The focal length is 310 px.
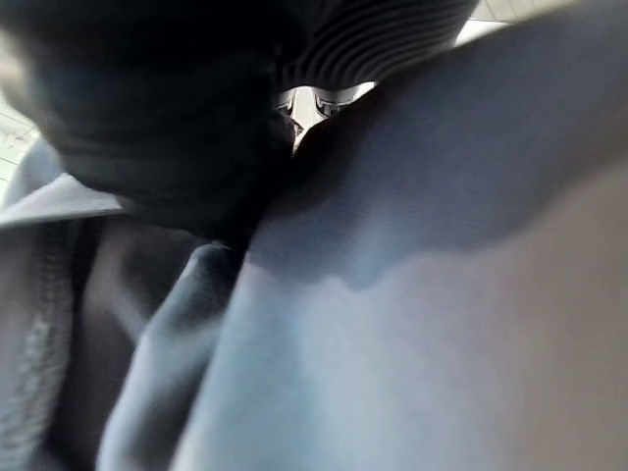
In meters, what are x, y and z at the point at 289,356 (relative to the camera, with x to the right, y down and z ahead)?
(-0.002, 0.022, 0.064)

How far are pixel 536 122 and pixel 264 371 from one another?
0.228ft

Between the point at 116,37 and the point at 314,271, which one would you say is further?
the point at 314,271

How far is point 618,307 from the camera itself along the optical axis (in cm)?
4.2

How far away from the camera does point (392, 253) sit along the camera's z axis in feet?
0.200

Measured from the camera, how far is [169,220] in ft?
0.247

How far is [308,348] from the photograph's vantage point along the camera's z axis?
0.208 feet

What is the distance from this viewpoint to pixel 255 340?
0.225ft

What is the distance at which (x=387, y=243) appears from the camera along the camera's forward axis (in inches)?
2.46

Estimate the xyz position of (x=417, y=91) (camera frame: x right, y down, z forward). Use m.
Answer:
(0.028, -0.036, 0.072)

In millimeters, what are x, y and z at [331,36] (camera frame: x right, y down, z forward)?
(8, -49, 72)

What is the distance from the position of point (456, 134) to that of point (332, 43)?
3.7 centimetres

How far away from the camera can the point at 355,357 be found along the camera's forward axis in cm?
5.8

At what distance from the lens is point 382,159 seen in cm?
7.2

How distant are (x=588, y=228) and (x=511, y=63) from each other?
0.036 metres

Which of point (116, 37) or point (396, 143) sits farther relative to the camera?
point (396, 143)

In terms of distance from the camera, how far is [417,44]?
0.256ft

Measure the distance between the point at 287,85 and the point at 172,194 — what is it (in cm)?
4.6

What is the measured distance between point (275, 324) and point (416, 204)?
39mm

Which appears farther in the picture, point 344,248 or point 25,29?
point 344,248

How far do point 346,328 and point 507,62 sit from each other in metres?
0.061
